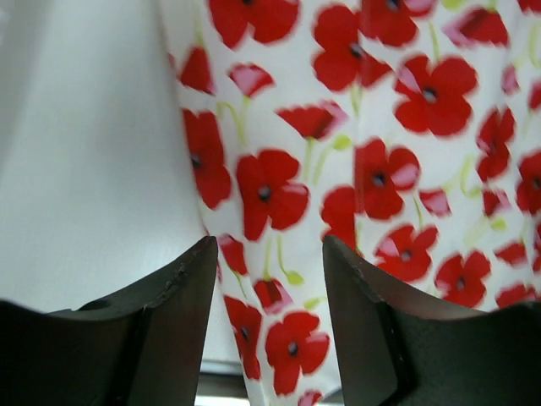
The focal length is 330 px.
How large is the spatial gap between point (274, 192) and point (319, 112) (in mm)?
62

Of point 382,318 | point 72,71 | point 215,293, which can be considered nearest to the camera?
point 382,318

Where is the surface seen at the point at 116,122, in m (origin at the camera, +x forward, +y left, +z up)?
(0.194, 0.093, 0.047)

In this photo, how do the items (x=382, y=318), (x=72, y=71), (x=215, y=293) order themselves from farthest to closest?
(x=215, y=293)
(x=72, y=71)
(x=382, y=318)

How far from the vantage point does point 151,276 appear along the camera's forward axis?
0.318 ft

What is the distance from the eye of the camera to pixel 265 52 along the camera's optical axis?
0.205 m

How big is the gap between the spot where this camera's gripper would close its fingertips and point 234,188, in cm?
7.1

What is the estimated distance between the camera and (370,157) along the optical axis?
236 millimetres

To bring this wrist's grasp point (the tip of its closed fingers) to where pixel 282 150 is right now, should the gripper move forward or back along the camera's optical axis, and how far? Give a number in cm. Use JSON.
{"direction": "forward", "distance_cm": 6.9}

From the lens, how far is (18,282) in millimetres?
198

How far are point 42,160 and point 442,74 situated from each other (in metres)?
0.269

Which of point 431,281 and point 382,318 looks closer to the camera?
point 382,318

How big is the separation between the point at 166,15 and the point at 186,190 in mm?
103

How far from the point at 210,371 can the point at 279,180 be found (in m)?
0.156

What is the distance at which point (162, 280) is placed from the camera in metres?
0.092

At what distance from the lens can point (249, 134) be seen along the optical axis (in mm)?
212

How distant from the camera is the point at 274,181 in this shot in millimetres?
219

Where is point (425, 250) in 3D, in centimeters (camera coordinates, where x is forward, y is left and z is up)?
(26.7, -12.4, -4.0)

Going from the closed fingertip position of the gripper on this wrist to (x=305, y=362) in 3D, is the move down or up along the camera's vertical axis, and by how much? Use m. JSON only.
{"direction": "down", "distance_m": 0.105}

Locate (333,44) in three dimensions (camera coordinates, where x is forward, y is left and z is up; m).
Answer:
(0.215, -0.039, 0.104)

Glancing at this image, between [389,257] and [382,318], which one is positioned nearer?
[382,318]

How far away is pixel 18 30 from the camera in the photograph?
173mm

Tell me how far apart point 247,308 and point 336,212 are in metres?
0.091

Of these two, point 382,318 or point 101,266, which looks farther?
point 101,266

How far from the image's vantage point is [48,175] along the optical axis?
190mm

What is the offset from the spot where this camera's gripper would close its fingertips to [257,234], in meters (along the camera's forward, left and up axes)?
(0.072, 0.009, -0.004)

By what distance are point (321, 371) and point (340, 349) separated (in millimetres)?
164
